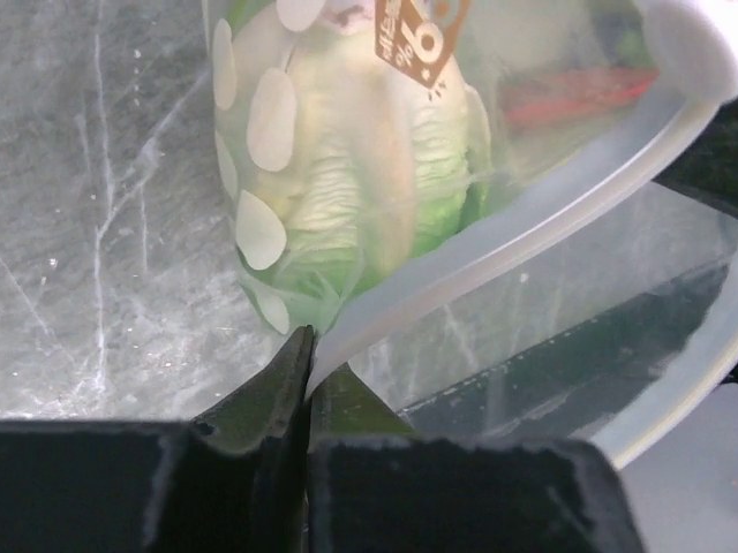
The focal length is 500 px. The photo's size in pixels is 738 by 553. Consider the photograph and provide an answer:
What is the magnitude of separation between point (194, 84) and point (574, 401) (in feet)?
1.55

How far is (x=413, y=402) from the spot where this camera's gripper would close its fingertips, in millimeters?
321

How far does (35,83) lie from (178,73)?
85 millimetres

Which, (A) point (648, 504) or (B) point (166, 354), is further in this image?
(A) point (648, 504)

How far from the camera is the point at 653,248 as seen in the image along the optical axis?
1.817 ft

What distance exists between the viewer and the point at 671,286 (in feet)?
1.89

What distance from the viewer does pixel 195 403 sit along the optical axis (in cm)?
36.2

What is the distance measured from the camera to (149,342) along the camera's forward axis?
13.38 inches

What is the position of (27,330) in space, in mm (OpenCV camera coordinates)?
(-221, 35, 305)

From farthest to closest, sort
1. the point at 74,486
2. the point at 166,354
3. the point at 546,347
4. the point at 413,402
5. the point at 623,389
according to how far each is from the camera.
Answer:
the point at 623,389 → the point at 546,347 → the point at 413,402 → the point at 166,354 → the point at 74,486

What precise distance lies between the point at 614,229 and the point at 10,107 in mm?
524

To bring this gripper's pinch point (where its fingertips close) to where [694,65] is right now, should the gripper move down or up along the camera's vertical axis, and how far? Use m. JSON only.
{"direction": "up", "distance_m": 0.046}

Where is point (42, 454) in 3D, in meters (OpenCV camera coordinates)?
(-0.022, 0.012, 0.032)

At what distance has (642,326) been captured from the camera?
1.861 feet

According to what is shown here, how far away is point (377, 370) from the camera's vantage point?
0.43 metres

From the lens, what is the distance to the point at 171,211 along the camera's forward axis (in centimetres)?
33.2

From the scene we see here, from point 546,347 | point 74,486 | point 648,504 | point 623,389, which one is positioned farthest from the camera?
point 648,504

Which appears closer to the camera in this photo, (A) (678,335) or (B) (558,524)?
(B) (558,524)

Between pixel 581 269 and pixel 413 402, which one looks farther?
pixel 581 269

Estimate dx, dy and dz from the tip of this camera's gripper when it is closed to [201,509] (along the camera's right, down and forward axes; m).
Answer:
(0.003, 0.000, -0.109)

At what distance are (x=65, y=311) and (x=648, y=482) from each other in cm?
66.3

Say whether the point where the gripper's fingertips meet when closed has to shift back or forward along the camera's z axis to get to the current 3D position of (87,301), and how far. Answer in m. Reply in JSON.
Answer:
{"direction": "forward", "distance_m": 0.169}

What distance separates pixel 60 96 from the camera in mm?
292

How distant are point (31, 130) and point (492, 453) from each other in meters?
0.35

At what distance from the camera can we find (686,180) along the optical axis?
104 mm

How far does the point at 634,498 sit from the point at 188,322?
57.4 centimetres

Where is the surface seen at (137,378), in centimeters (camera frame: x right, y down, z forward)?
(-16.4, 7.2, 34.0)
